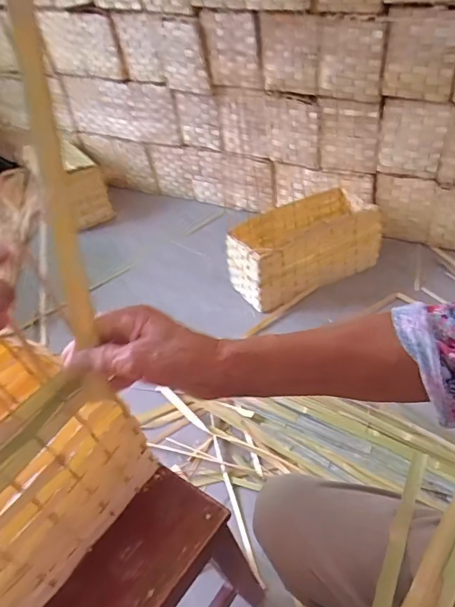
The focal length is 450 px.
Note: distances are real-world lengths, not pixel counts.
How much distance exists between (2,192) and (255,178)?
1.522m

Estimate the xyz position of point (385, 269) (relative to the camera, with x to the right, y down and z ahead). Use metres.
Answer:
(0.508, -0.106, 1.420)

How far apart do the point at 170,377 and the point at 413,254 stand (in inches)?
50.10

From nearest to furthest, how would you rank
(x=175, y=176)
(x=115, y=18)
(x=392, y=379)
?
1. (x=392, y=379)
2. (x=115, y=18)
3. (x=175, y=176)

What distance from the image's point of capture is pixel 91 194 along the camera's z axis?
73.51 inches

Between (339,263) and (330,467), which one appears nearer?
(330,467)

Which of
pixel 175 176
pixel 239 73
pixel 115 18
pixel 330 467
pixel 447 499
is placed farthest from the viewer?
pixel 175 176

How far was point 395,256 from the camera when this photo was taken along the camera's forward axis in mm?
1431

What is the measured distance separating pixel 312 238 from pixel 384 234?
358 mm

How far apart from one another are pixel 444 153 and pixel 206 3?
833 mm

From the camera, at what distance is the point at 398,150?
1.306m

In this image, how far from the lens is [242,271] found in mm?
1317

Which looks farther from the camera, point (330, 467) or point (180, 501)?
point (330, 467)

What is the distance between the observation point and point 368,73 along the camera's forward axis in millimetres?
1243

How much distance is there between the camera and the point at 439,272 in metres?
1.319

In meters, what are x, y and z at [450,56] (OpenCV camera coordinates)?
(0.540, -0.590, 1.097)

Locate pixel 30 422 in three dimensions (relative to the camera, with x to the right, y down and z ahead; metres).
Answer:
(-0.159, 0.098, 0.380)

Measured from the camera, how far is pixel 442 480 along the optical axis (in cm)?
84.3

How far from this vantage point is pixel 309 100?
4.556ft

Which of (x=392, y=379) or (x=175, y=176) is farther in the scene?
(x=175, y=176)

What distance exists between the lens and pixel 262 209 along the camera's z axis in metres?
1.730

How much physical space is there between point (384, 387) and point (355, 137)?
1191mm

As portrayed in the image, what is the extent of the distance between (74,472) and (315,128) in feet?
4.192
